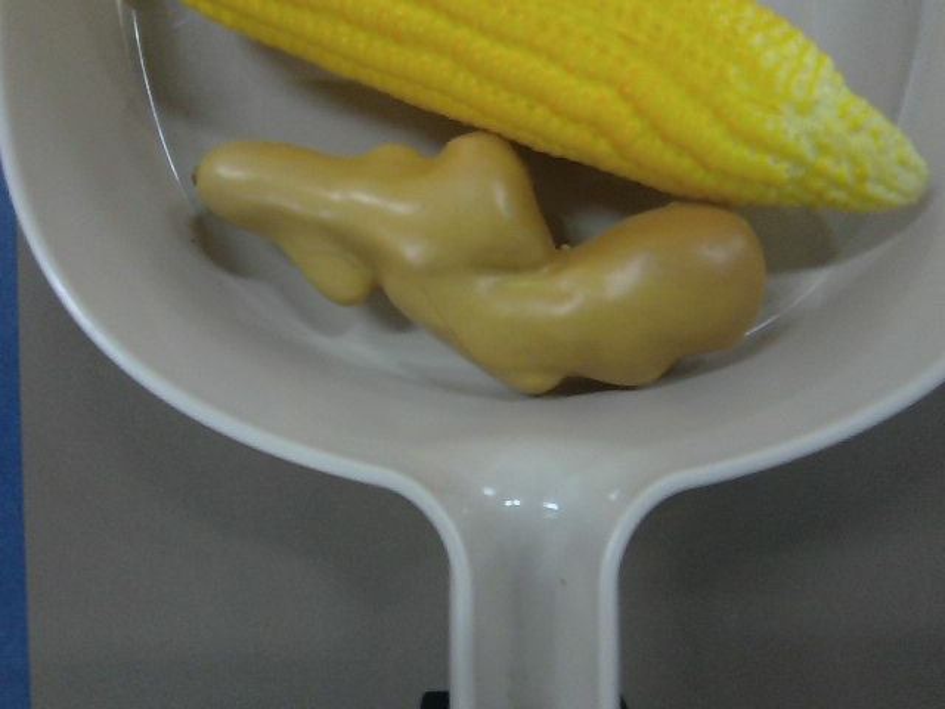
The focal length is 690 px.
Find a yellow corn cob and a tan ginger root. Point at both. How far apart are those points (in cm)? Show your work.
Yellow corn cob: pixel (700, 99), depth ≈ 13.9 cm
Tan ginger root: pixel (445, 229), depth ≈ 14.4 cm
Gap in the image plane ≈ 5.8 cm
Depth gap = 14.4 − 13.9 = 0.5 cm
Total distance = √(gap in the image plane² + depth gap²) = √(5.8² + 0.5²) = 5.8 cm
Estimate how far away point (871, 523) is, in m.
0.190
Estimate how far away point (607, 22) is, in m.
0.138
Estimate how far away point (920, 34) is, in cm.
17.2
